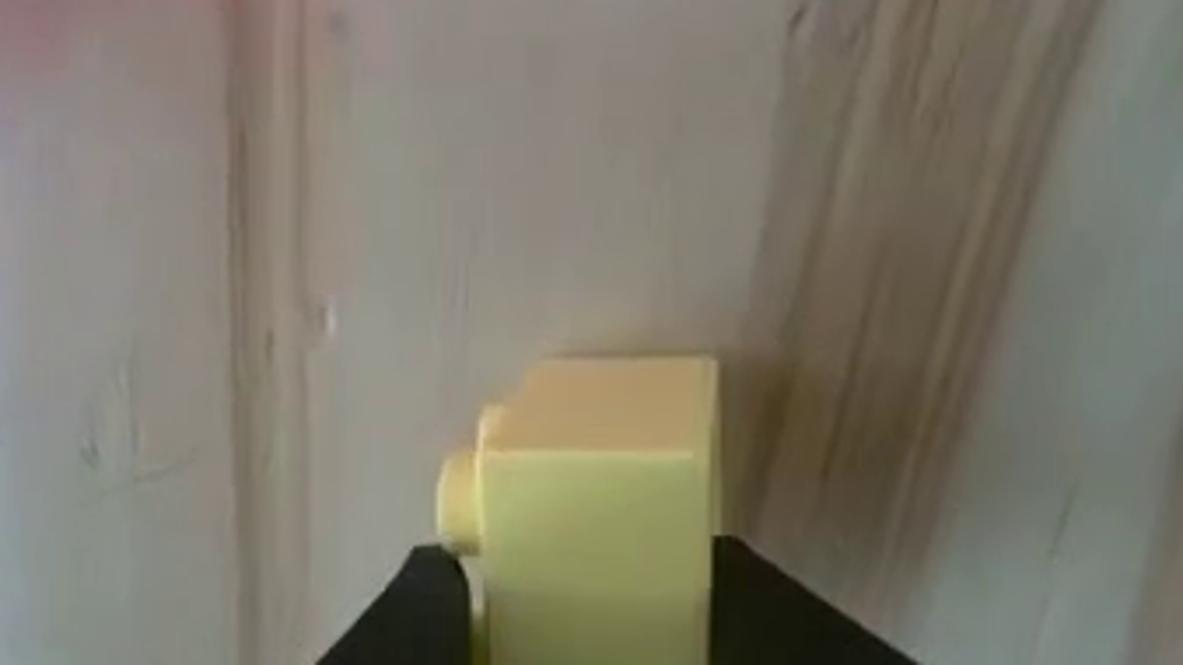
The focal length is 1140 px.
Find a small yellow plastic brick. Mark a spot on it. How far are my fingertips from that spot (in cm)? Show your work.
Where the fingertips would meet: at (583, 590), depth ≈ 11.0 cm
Small yellow plastic brick: at (582, 488), depth ≈ 9.2 cm
Ahead = object depth − fingertip depth = 9.2 − 11.0 = -1.8 cm
Right of the fingertips ≈ -0.2 cm
Down from the fingertips ≈ -1.1 cm
Total distance = √(ahead² + right² + down²) = √((-1.8)² + (-0.2)² + (-1.1)²) = 2.1 cm
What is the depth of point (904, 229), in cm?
11.4
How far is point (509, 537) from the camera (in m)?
0.094
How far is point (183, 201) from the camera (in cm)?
12.5
